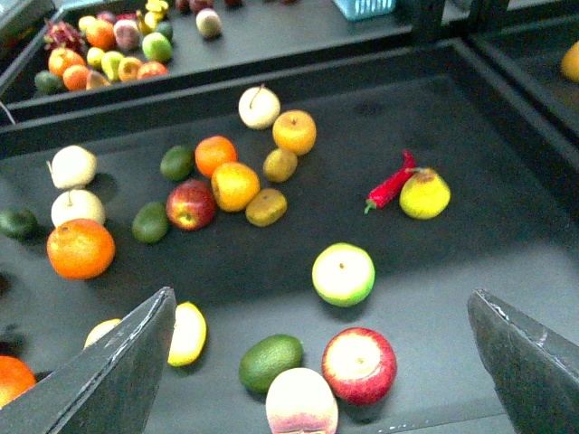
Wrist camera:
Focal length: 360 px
**Question:** For alignment with the green apple at column 342, row 270, would you move the gripper left or right?
**Answer:** The green apple at column 342, row 270 is positioned to the gripper's right.

**Question:** Still short of the green apple at column 342, row 270 after the jaws advance 10 cm straight ahead?
**Answer:** Yes.

